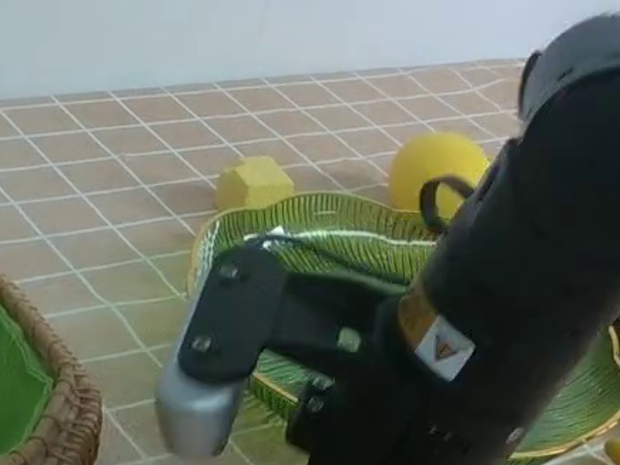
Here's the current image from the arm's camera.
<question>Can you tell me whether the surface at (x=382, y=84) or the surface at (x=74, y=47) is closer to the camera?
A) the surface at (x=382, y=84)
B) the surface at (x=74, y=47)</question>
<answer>B)</answer>
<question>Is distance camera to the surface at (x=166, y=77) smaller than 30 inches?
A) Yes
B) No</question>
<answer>B)</answer>
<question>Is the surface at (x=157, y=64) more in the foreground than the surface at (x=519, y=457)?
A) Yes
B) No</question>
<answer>B)</answer>
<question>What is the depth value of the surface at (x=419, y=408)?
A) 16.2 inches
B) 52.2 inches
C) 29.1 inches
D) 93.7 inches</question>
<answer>A)</answer>
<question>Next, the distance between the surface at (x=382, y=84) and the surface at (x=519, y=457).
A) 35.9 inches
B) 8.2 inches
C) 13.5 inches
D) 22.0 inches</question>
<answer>D)</answer>
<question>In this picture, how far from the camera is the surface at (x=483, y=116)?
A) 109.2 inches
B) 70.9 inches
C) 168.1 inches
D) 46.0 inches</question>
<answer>D)</answer>
